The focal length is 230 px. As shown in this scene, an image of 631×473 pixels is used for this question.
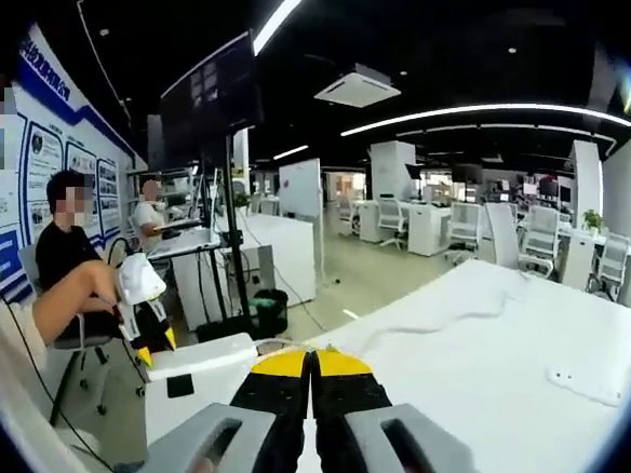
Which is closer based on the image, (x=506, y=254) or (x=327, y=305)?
(x=506, y=254)

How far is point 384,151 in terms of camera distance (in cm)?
476.9

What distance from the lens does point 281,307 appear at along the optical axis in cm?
158.7

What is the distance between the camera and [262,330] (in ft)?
5.076

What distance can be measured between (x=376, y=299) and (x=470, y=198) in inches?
112.49

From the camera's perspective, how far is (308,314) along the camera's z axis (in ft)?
6.065

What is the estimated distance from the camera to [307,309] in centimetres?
193.6

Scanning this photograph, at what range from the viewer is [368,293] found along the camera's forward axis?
2190mm

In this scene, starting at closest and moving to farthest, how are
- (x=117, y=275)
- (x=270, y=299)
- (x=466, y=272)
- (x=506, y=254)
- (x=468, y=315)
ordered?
(x=117, y=275)
(x=468, y=315)
(x=466, y=272)
(x=506, y=254)
(x=270, y=299)

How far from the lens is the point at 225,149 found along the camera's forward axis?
2.595ft

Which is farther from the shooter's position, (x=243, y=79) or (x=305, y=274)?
(x=305, y=274)

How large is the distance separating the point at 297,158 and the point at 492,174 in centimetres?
437.0

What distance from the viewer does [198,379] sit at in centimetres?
29.3

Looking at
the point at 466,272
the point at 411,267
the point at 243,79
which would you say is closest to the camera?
the point at 243,79

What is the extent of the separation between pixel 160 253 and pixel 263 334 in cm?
112.8

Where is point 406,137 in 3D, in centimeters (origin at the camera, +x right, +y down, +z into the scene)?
(223.5, -244.2, 490.3)

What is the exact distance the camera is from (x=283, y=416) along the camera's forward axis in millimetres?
52

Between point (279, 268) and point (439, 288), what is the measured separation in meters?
1.445

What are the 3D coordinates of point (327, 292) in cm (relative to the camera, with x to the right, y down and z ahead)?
(12.7, 56.3, 226.1)

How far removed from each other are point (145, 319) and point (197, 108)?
738mm

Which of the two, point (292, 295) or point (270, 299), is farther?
point (292, 295)

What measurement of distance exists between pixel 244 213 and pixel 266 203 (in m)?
1.877

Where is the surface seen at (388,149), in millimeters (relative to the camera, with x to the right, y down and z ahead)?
(1643, -1973, 4700)
